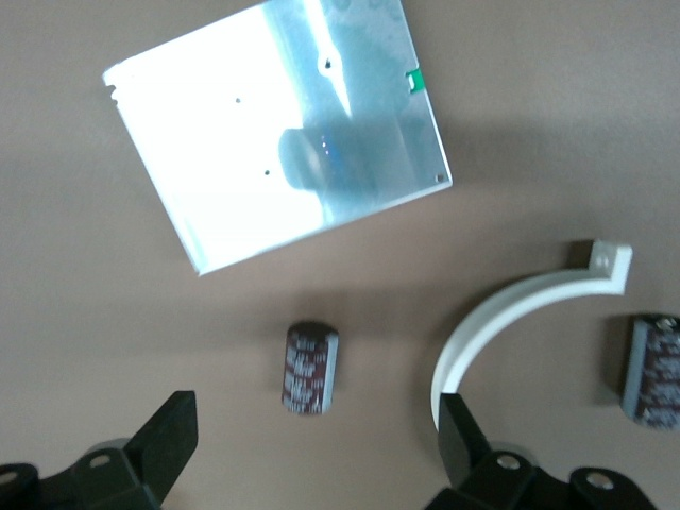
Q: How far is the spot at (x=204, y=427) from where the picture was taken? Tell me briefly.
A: The camera is 10.7 inches from the spot at (x=204, y=427).
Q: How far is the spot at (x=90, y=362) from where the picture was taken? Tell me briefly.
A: The camera is 10.2 inches from the spot at (x=90, y=362).
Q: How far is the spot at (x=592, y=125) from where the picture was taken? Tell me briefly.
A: The camera is 8.6 inches from the spot at (x=592, y=125).
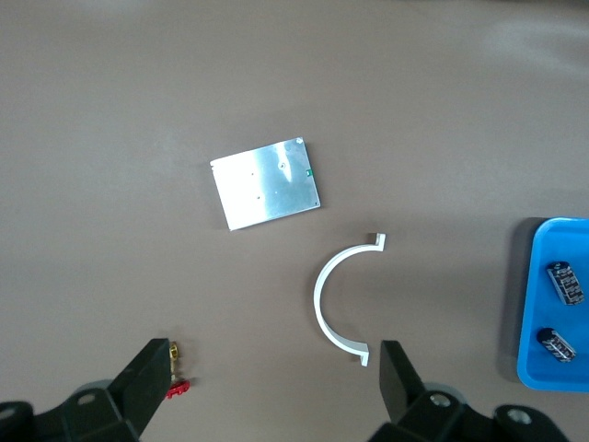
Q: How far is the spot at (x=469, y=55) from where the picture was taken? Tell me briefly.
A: The camera is 20.5 inches from the spot at (x=469, y=55).
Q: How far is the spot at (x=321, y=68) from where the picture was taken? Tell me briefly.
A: The camera is 20.3 inches from the spot at (x=321, y=68).
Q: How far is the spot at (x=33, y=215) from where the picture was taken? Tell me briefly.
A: The camera is 20.4 inches from the spot at (x=33, y=215).
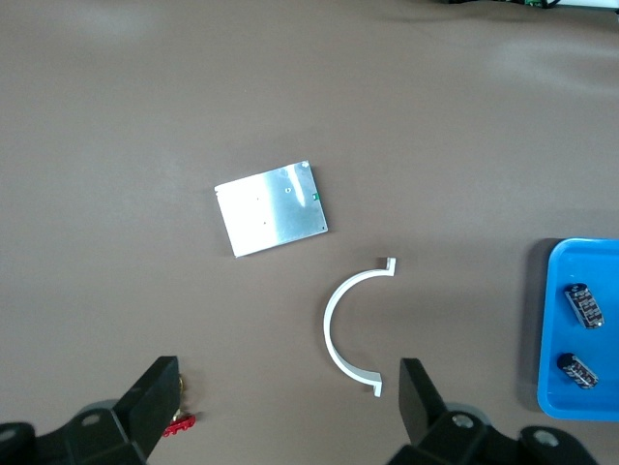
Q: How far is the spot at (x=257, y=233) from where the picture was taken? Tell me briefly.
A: The camera is 19.8 inches from the spot at (x=257, y=233).
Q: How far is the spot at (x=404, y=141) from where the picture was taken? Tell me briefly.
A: The camera is 21.4 inches from the spot at (x=404, y=141).
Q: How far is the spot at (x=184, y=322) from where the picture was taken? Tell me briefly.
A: The camera is 21.4 inches from the spot at (x=184, y=322).
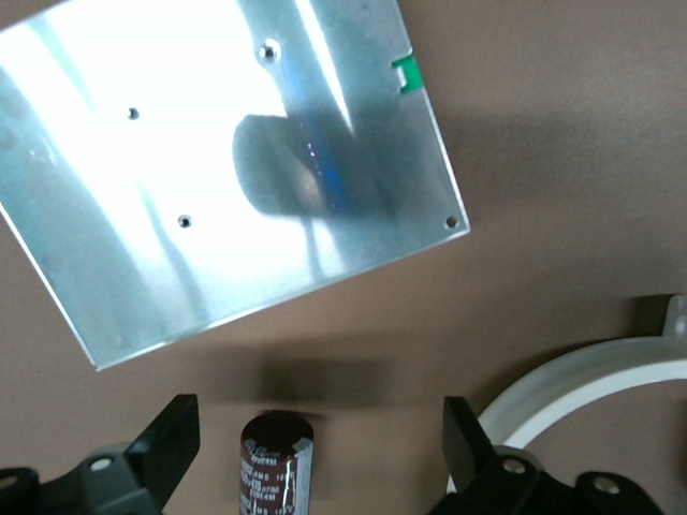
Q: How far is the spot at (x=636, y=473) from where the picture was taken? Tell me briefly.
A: The camera is 7.5 inches from the spot at (x=636, y=473).
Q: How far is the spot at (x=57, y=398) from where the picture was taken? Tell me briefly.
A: The camera is 7.2 inches from the spot at (x=57, y=398).
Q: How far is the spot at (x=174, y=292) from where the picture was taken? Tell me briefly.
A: The camera is 5.1 inches from the spot at (x=174, y=292).
